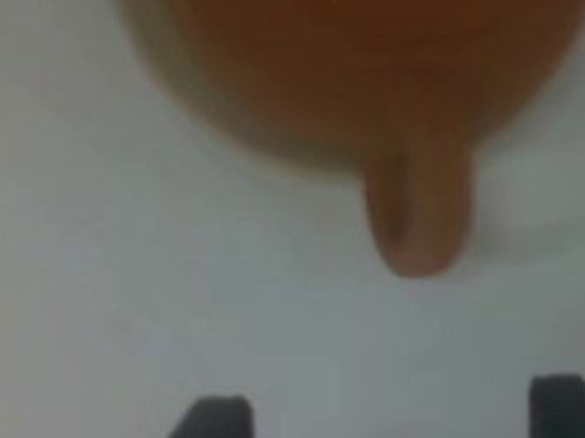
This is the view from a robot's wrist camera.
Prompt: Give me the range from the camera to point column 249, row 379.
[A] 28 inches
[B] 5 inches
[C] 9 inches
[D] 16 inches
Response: C

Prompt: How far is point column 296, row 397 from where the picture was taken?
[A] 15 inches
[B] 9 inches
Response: B

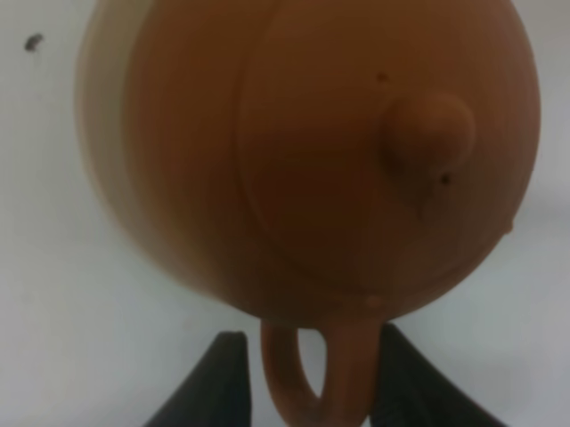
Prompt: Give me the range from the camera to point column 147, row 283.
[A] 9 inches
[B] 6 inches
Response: B

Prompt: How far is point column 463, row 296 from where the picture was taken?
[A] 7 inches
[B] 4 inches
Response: A

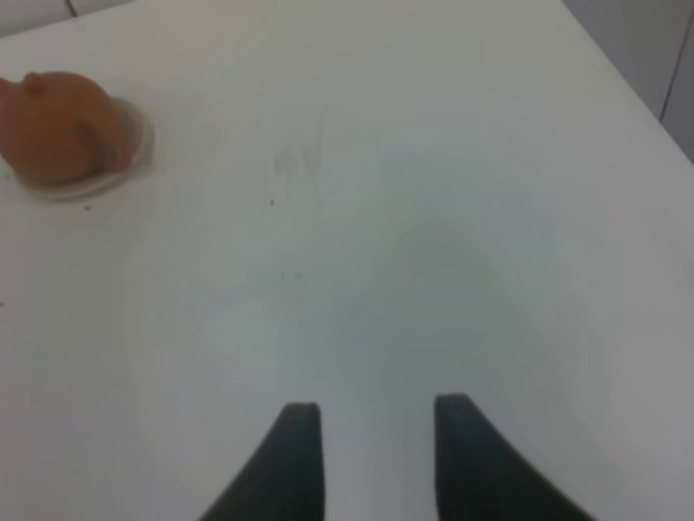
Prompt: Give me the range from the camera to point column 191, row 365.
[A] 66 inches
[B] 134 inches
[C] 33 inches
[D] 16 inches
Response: D

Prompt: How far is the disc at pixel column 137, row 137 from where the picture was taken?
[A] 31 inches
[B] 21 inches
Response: B

